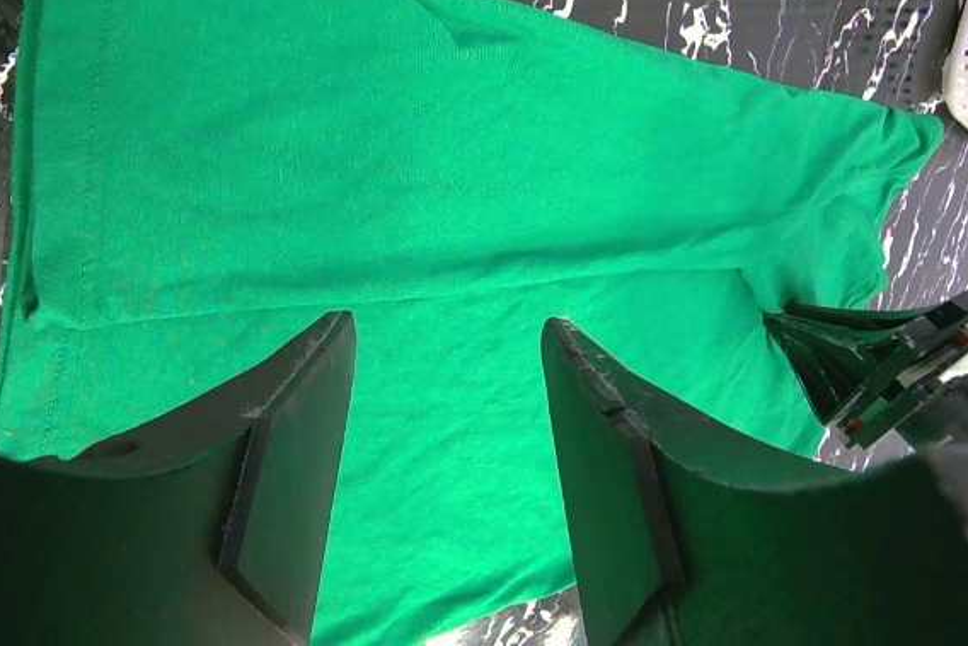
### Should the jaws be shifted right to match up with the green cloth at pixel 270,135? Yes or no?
no

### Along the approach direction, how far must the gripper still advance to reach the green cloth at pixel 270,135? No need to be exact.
9 centimeters

